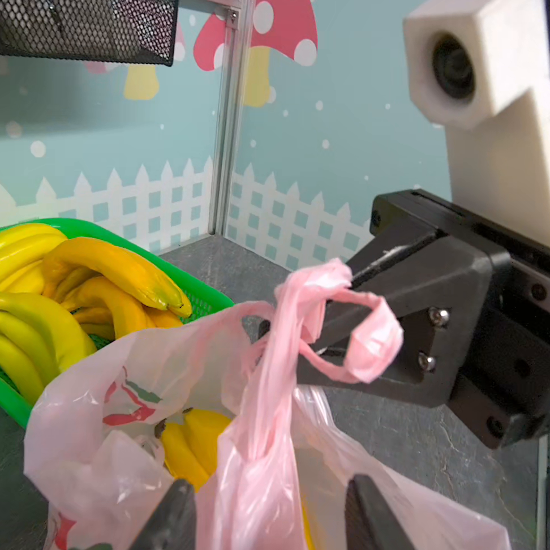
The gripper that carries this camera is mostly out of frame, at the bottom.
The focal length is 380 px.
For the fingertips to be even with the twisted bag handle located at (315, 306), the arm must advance 5 cm.
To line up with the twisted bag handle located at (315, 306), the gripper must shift right.
